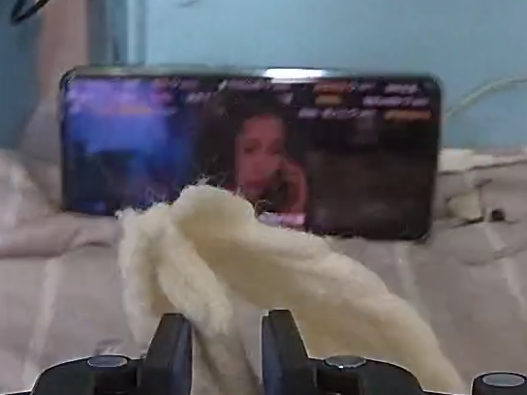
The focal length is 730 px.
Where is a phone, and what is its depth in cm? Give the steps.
Position in the image: (327, 154)
Edge pixels: (61, 140), (437, 159)
Size in pixels = √((437 - 61)² + (159 - 140)²) = 376 px
Actual size ≈ 15.9 cm
Depth = focal length · actual size / size in pixels = 730 · 15.9 / 376 = 30.9 cm
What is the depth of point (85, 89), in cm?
29.5
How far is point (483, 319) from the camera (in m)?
0.261
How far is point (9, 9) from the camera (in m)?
0.376
